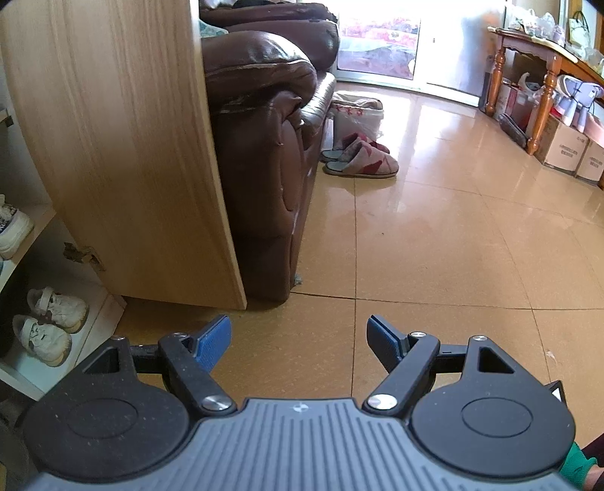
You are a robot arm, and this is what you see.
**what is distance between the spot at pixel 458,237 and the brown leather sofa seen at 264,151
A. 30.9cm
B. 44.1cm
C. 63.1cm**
C.

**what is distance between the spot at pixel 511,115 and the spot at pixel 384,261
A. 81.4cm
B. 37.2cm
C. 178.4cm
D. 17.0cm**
C.

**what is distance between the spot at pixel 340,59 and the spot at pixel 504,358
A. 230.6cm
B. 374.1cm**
A.

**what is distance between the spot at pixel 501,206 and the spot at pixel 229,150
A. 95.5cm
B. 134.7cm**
A.

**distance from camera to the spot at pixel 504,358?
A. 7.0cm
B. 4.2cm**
A.

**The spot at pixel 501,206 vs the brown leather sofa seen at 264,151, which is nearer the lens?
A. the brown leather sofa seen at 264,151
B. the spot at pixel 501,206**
A.

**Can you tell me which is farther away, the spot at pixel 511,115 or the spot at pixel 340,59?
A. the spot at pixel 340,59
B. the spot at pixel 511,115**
A.

